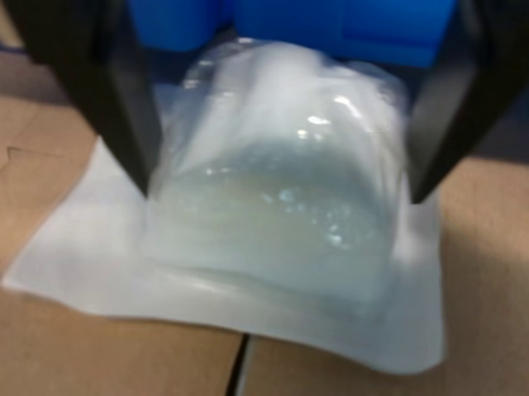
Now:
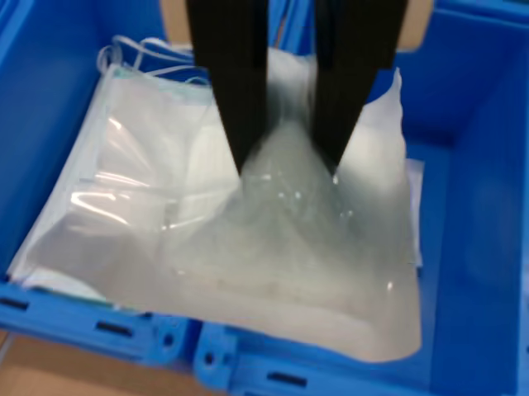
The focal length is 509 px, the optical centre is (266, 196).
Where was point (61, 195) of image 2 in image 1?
out of view
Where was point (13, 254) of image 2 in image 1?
out of view
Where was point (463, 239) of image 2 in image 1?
out of view
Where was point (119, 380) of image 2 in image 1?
out of view
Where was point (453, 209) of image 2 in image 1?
out of view
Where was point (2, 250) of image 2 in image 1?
out of view
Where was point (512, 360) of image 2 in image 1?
out of view
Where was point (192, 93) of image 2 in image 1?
out of view
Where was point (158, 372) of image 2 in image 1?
out of view
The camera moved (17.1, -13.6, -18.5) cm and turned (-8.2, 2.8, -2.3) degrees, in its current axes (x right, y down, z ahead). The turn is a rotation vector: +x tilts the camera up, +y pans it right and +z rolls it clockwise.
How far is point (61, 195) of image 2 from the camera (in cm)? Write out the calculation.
Same point in image 1: out of view, so can't triangulate
Depth ≈ 35.3 cm
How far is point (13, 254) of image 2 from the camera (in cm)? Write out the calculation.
Same point in image 1: out of view, so can't triangulate
Depth ≈ 33.1 cm
